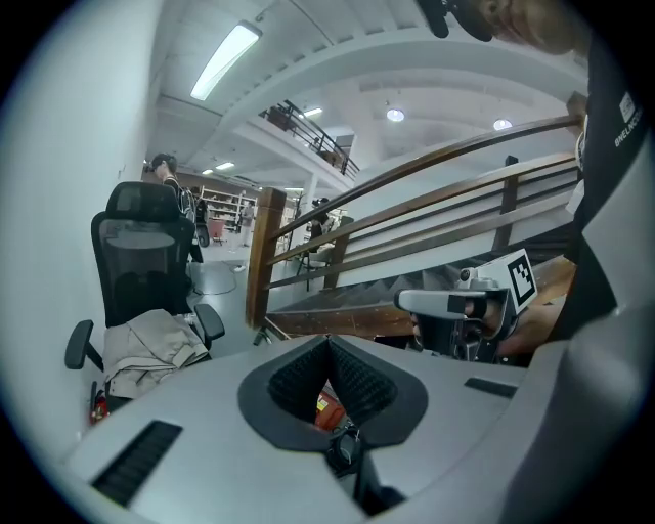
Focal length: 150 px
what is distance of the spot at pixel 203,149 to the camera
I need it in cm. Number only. 298.3
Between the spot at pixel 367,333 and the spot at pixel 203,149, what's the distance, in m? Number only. 5.385
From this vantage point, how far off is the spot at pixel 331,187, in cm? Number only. 478.8
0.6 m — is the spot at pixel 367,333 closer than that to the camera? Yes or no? no
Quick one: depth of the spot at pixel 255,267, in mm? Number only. 1268
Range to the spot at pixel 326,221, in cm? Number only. 333.5
